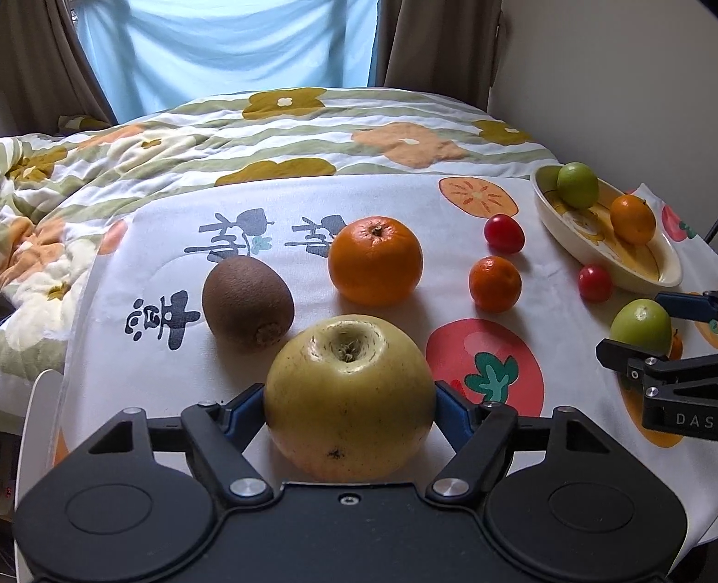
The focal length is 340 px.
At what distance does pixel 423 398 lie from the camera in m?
0.12

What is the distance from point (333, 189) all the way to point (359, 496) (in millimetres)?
284

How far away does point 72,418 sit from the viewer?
13.5 centimetres

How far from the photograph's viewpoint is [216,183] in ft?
2.18

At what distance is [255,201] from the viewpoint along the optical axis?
0.29 meters

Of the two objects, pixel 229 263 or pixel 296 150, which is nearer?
pixel 229 263

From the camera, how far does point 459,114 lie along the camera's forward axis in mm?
1056

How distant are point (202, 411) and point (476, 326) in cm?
17.3

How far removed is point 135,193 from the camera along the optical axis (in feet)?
2.13

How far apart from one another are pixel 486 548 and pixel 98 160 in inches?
42.78

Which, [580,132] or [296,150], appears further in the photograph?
[580,132]

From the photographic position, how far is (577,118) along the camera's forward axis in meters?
0.90

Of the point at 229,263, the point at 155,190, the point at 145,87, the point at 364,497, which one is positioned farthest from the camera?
the point at 145,87

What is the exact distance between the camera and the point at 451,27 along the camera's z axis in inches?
43.60

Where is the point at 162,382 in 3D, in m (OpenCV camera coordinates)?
(-0.111, 0.050, 0.166)

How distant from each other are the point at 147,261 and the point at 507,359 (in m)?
0.27

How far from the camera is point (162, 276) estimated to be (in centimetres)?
22.0

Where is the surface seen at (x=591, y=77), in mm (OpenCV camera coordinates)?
(763, -718, 766)

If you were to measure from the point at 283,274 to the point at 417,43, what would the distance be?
4.622ft

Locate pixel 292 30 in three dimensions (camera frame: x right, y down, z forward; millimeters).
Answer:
(-270, -1122, 1133)

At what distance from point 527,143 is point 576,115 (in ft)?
0.93

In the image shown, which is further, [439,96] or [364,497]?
[439,96]

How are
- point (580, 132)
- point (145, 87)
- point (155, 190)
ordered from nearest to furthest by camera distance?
point (155, 190) < point (580, 132) < point (145, 87)
